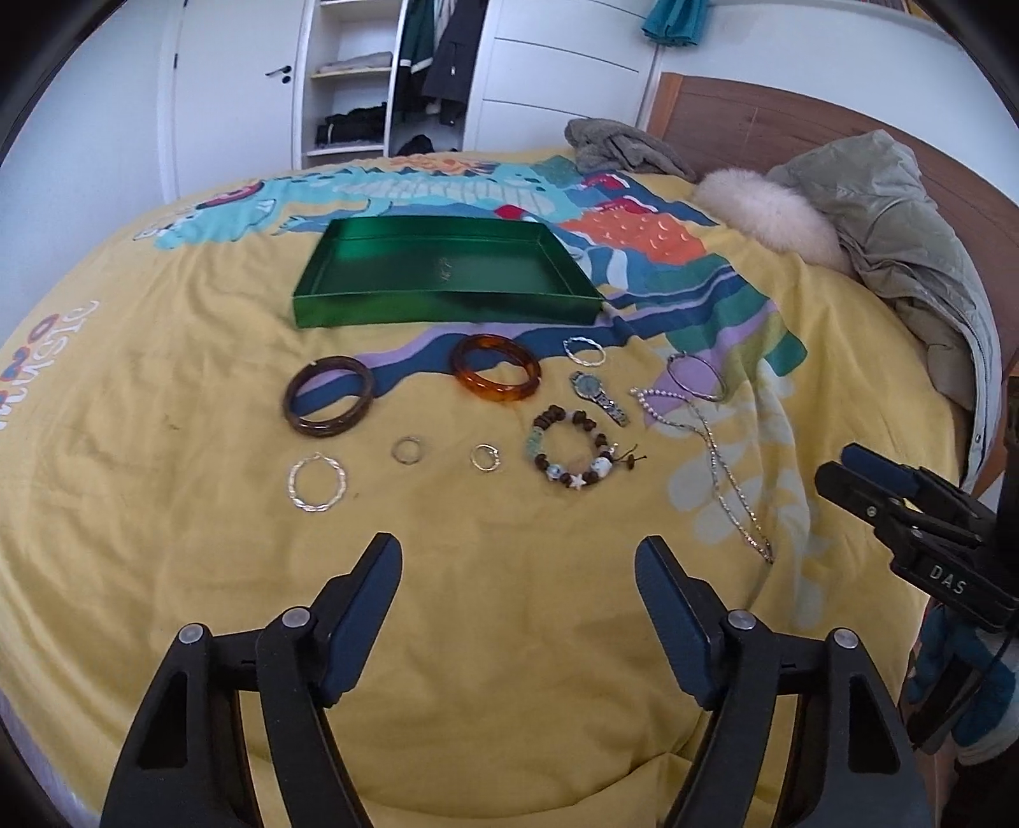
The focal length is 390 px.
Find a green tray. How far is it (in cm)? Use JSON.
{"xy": [383, 269], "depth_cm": 40.8}
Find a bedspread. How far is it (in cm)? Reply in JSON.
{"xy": [518, 694], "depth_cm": 16.4}
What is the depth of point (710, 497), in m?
0.263
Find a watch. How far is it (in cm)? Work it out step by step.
Position in the image: (585, 383)
Edge pixels: (571, 375), (626, 413)
Size in the image = √((626 - 571)² + (413 - 375)²) = 67 px
Physical size ≈ 5.8 cm
Distance from the camera = focal length × physical size / size in the image = 390 × 5.8 / 67 = 33.8 cm
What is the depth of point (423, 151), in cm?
143.3
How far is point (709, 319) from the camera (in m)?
0.427
